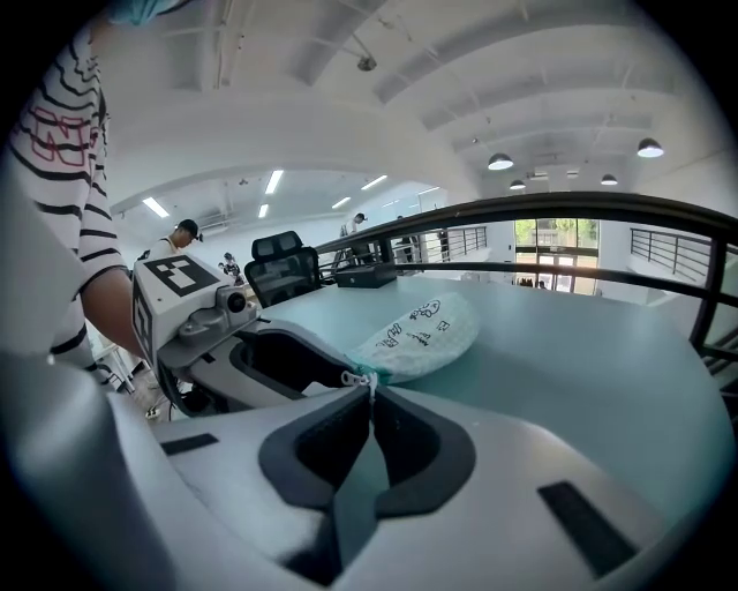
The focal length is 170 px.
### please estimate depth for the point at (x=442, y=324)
0.22 m

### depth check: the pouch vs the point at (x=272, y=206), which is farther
The point at (x=272, y=206)

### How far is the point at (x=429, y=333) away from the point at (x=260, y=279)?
1.25 m

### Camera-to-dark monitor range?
I can't tell, because I don't see any dark monitor.

